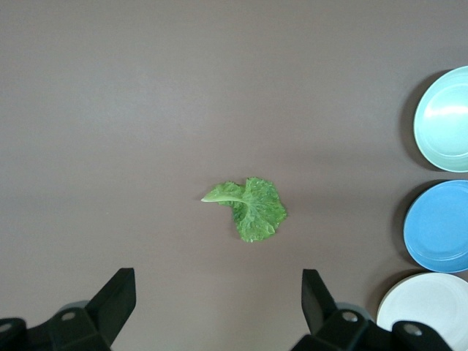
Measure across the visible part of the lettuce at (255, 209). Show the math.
Actual size ~ 14.2 cm
Edge pixels: (226, 181), (275, 229)
Size in the image = sqrt((275 - 226)**2 + (229 - 181)**2) = 69 px
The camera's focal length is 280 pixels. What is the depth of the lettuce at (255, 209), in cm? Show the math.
Depth = focal length * actual size / size in the image = 280 * 14.2 / 69 = 57.6 cm
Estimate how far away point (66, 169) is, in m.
0.589
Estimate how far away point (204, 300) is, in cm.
63.9
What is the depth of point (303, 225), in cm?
60.3
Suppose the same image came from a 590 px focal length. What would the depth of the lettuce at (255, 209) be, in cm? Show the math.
Depth = focal length * actual size / size in the image = 590 * 14.2 / 69 = 121.4 cm
